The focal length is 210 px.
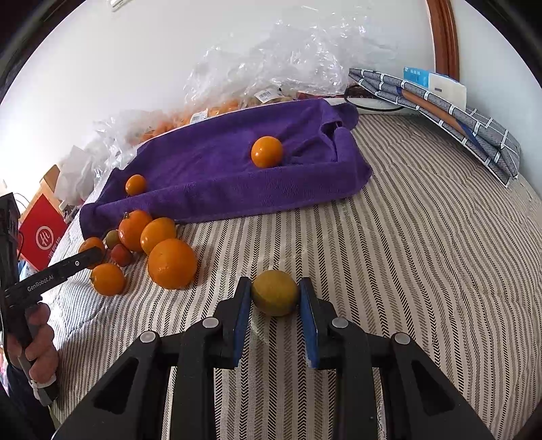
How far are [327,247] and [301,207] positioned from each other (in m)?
0.049

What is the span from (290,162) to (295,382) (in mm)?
192

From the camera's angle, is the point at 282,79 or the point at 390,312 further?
the point at 282,79

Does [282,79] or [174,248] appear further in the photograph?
[282,79]

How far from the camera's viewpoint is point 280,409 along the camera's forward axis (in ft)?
0.264

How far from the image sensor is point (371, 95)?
0.931 feet

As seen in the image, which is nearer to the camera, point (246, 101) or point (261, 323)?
point (261, 323)

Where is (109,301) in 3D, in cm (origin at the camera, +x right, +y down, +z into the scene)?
(-16.1, 6.9, 14.6)

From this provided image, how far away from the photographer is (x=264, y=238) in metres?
0.162

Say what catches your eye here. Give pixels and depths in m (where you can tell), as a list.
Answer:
- red bag (42, 233)
- yellow-green round fruit (275, 292): 0.107 m
- striped bedcover (406, 254): 0.126 m

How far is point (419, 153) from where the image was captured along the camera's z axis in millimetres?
200

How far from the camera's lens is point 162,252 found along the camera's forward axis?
136mm

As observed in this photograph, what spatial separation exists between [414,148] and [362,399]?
273 mm

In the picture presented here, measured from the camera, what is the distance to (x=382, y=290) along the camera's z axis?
0.372 ft

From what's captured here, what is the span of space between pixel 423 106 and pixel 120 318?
0.435 meters

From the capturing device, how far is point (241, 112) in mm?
302

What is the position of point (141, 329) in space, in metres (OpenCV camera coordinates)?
(-0.104, 0.077, 0.124)

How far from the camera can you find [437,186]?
158 millimetres
